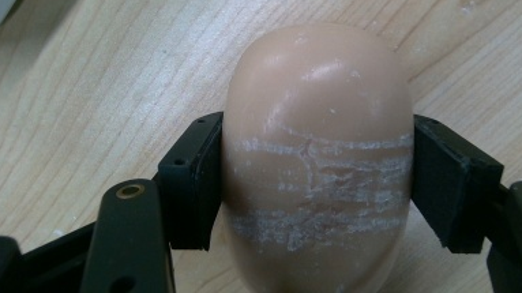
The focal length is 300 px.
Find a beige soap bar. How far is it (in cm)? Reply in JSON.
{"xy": [318, 126], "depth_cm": 6.7}
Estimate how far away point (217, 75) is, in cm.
9.9
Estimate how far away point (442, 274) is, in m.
0.112
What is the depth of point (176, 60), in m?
0.099
